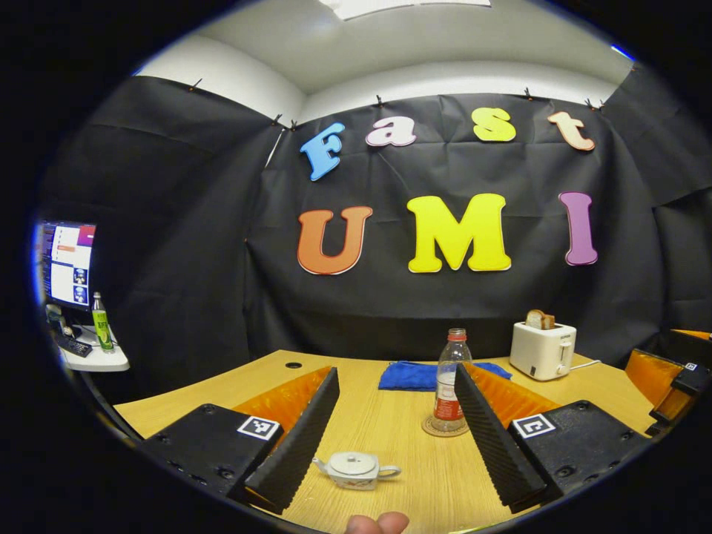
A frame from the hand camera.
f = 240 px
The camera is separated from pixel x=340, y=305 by 81.5cm.
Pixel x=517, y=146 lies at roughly 66.3cm from the camera.
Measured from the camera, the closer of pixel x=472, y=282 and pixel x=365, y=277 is pixel x=472, y=282.
